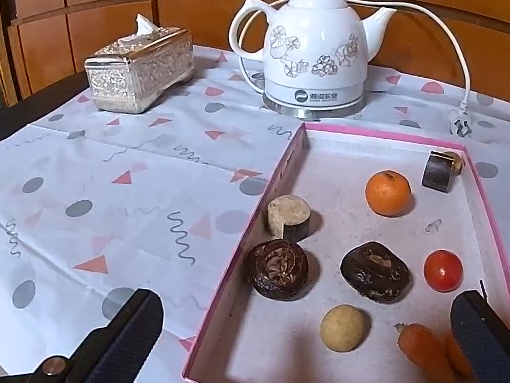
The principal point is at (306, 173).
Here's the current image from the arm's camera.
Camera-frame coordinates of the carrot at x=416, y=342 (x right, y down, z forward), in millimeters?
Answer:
(65, 90, 183)
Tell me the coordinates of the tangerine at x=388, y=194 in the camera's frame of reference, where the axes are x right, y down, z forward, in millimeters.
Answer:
(68, 5, 283)
